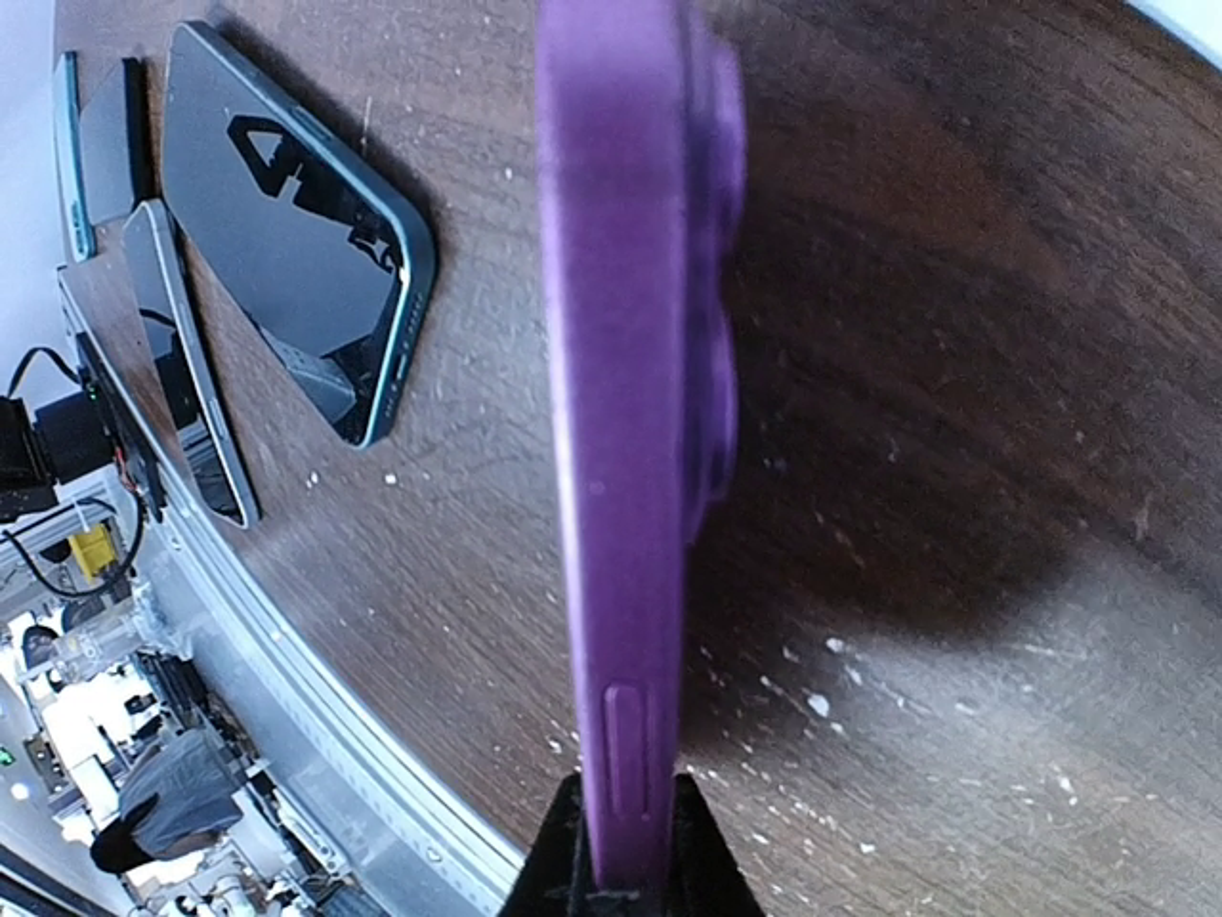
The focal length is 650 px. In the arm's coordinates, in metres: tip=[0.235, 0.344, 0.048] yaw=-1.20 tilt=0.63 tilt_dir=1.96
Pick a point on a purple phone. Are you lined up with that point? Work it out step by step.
Purple phone: pixel (642, 132)
Where the gripper would land, going straight down: (741, 671)
Error right in the image ≈ 0.014 m, ignoring height (the point only appears left of the landing spot because of the viewpoint)
Error up in the image ≈ 0.090 m
Image right, in the arm's axes = (cos(yaw), sin(yaw)) = (cos(-1.20), sin(-1.20)) = (0.362, -0.932)
Image up, in the arm's axes = (-sin(yaw), cos(yaw)) = (0.932, 0.362)
Move = error right * image right + error up * image up = 0.014 * (0.362, -0.932) + 0.090 * (0.932, 0.362) = (0.089, 0.020) m
Target = tip + move = (0.235, 0.344) + (0.089, 0.020) = (0.324, 0.364) m
Length of the move = sqrt(0.089^2 + 0.020^2) = 0.091 m
Lined up (within 0.02 m)? 0.091 >= 0.02, so no
